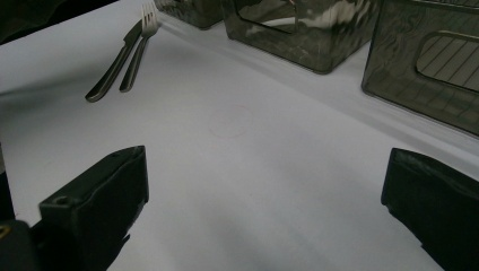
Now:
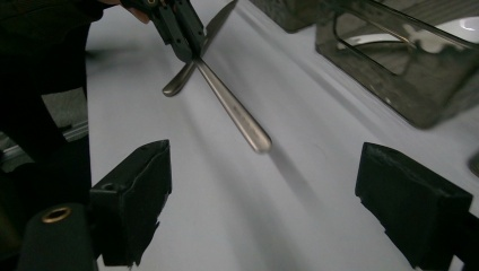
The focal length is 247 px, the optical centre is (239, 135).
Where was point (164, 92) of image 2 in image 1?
[88, 98]
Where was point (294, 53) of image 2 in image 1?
[210, 44]
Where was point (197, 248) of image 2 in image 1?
[143, 221]
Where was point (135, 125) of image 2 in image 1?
[59, 135]
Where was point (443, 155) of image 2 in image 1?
[343, 88]
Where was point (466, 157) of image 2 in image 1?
[358, 86]
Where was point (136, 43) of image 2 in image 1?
[51, 65]
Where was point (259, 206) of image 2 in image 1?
[199, 166]
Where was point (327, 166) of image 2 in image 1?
[254, 119]
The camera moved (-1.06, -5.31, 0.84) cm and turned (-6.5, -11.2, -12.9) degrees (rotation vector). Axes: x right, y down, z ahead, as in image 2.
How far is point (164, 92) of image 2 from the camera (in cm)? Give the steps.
In image 1: (88, 98)
Lens distortion: small
With the camera's turn undone = (88, 98) rotated by (6.5, 11.2, 12.9) degrees = (158, 48)
Disparity in y = 48 - 92 = -44 px
Pixels from centre = 48 - 135 = -87 px
Depth = (focal length * move down - pixels from centre * move ahead) / disparity = (247 * (-5.31) - (-87) * 0.84) / (-44) = (-1311.57 - (-73.08)) / (-44) = -1238.49 / (-44) = 28.1 cm
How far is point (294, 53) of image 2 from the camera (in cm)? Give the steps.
In image 1: (210, 44)
Lens distortion: small
With the camera's turn undone = (210, 44) rotated by (6.5, 11.2, 12.9) degrees = (283, 11)
Disparity in y = 11 - 53 = -42 px
Pixels from centre = 11 - 135 = -124 px
Depth = (focal length * move down - pixels from centre * move ahead) / disparity = (247 * (-5.31) - (-124) * 0.84) / (-42) = (-1311.57 - (-104.16)) / (-42) = -1207.41 / (-42) = 28.7 cm
